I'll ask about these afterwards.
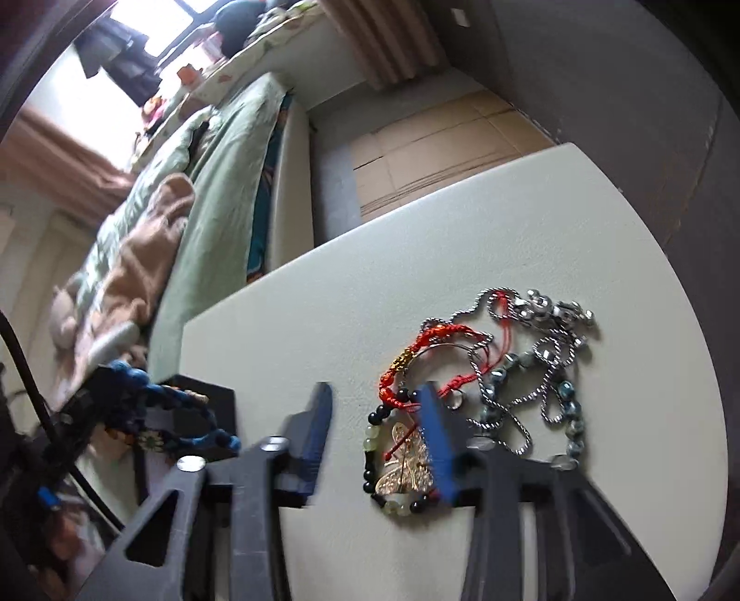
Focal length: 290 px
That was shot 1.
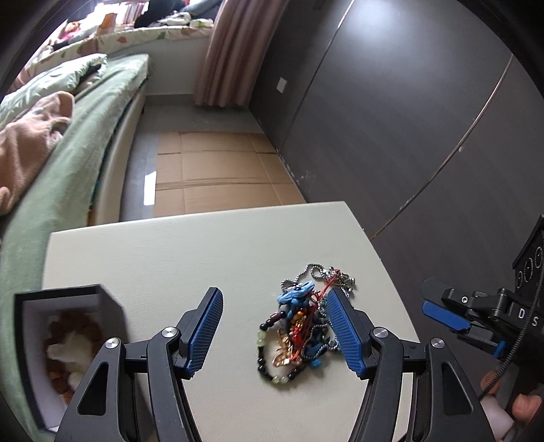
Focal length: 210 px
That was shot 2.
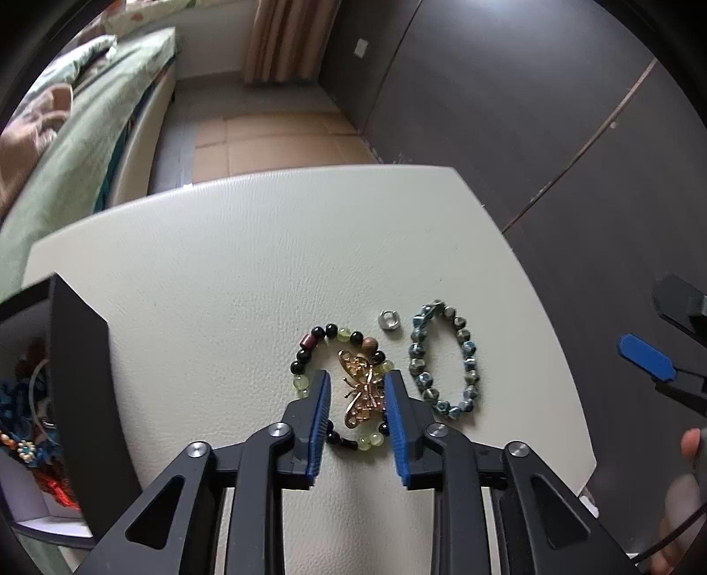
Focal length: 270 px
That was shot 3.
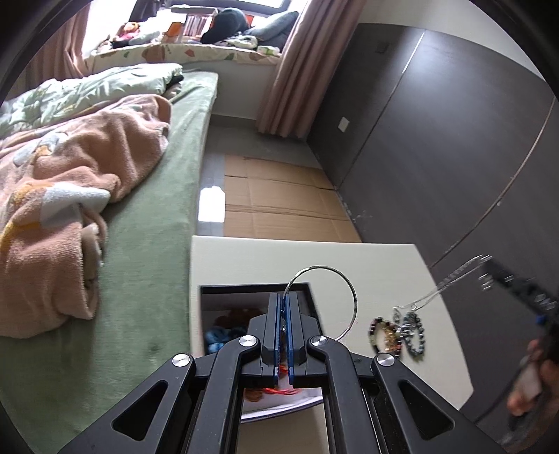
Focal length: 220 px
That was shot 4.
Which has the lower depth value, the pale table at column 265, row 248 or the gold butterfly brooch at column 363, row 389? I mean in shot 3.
the gold butterfly brooch

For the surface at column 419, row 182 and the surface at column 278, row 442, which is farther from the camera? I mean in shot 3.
the surface at column 419, row 182

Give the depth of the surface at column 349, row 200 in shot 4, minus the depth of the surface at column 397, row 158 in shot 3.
32.4 centimetres

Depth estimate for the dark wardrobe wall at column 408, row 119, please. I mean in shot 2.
around 46.8 centimetres

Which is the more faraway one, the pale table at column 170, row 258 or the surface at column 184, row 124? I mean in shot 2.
the surface at column 184, row 124

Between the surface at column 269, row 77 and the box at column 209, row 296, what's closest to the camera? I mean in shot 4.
the box at column 209, row 296

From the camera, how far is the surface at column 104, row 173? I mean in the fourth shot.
around 23.0 centimetres

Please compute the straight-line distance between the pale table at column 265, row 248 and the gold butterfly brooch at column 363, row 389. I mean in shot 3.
around 10.3 centimetres

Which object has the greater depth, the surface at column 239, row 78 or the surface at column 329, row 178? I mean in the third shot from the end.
the surface at column 239, row 78

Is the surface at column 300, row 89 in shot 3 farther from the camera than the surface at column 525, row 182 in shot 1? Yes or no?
yes

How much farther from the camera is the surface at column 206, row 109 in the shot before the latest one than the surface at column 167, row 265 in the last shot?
64.0 centimetres

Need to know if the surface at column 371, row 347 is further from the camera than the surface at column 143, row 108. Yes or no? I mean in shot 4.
no

